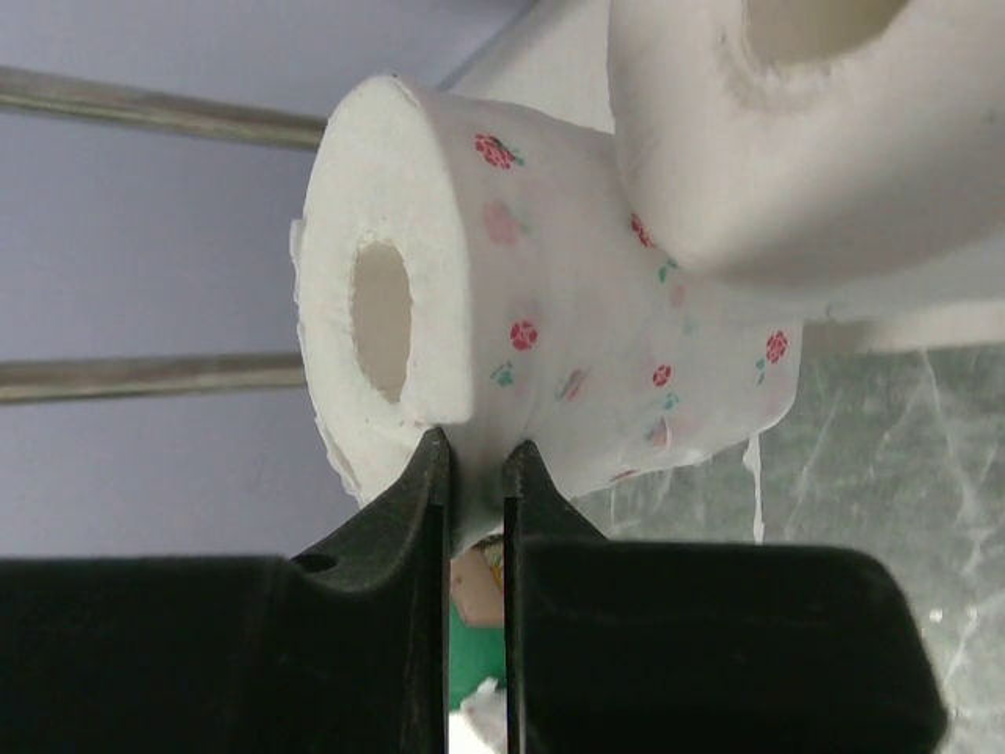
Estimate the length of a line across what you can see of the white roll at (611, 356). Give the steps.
True span ≈ 15.8 cm
Edges: (296, 259), (785, 411)
Span in the image = √((785 - 296)² + (411 - 259)²) = 512 px
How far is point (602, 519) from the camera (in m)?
0.406
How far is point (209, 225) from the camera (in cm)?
65.0
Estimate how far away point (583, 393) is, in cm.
14.4
